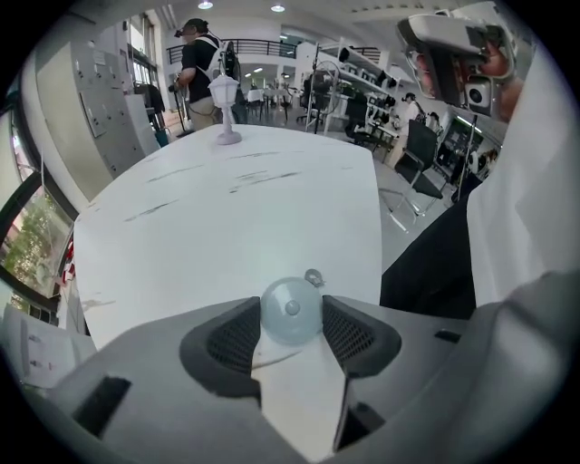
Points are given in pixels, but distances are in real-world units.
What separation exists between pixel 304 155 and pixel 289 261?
267mm

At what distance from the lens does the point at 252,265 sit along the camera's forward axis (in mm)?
129

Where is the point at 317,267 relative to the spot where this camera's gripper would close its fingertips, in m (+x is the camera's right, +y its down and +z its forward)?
(0.020, -0.016, 0.021)

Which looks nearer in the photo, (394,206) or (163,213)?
(163,213)

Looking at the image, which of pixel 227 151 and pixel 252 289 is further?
pixel 227 151

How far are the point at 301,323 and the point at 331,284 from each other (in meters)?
0.050

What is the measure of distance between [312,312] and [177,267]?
0.139 meters

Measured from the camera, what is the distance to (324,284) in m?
0.121

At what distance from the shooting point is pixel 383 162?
7.629 feet

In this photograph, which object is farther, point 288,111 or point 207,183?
point 288,111

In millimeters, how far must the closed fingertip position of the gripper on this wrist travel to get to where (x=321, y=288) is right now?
23

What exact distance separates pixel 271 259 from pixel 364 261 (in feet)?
0.333

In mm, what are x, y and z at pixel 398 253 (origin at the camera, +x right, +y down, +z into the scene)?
(1041, 219, 1094)

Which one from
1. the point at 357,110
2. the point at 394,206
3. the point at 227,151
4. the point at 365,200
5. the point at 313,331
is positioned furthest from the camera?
the point at 357,110

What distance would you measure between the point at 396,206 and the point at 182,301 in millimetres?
2081

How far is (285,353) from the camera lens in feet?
0.275

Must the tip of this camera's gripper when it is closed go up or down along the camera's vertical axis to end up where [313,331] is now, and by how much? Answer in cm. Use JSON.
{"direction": "down", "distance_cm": 1.9}

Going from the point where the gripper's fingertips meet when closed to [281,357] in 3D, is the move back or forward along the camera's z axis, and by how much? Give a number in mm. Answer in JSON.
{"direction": "back", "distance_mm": 28}

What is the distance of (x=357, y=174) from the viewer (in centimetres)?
26.3

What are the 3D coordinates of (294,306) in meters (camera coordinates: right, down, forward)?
(0.003, 0.054, 0.089)

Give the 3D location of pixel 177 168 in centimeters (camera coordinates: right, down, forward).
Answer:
(-25.8, -14.4, 24.6)

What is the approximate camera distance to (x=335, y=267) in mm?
132

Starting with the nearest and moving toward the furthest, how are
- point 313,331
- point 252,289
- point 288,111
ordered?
point 313,331 < point 252,289 < point 288,111

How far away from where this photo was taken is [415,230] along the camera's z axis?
1.268m

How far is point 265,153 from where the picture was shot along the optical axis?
29.2 centimetres

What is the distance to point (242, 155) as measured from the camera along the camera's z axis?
11.09 inches

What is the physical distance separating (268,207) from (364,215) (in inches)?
5.44
